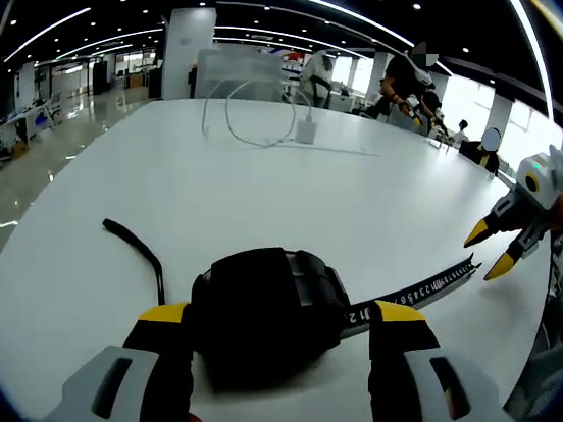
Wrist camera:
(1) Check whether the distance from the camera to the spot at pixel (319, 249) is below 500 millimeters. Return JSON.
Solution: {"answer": true}
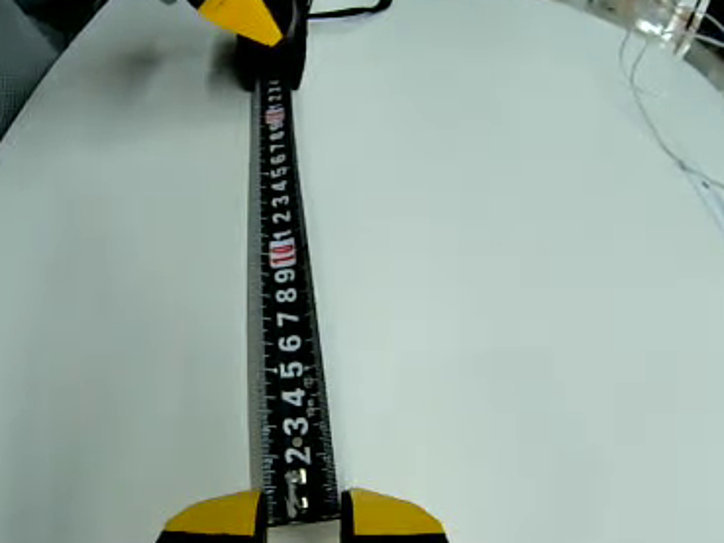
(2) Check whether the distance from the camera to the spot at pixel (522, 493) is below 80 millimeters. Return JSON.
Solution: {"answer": false}
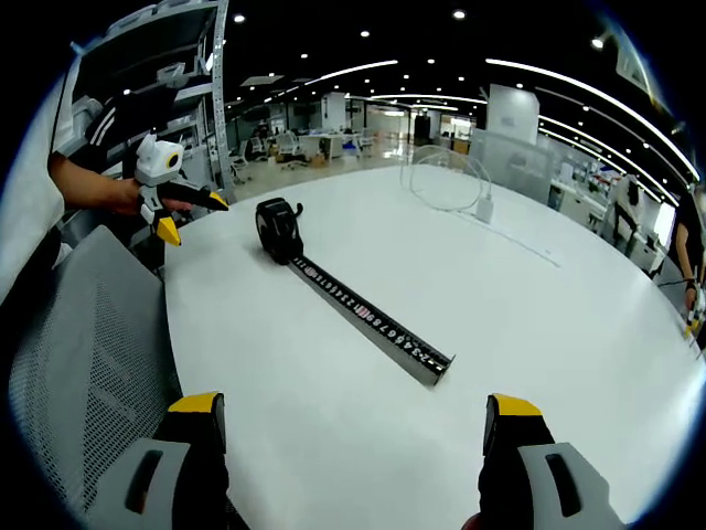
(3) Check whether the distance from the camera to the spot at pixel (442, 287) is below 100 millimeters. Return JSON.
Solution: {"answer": false}
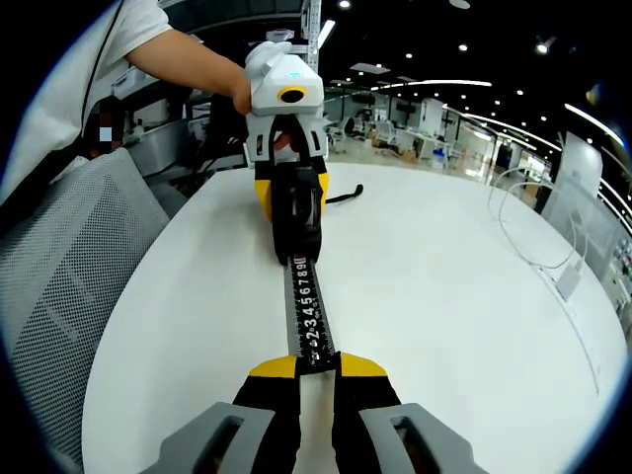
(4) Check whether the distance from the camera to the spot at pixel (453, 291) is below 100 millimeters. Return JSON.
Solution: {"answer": false}
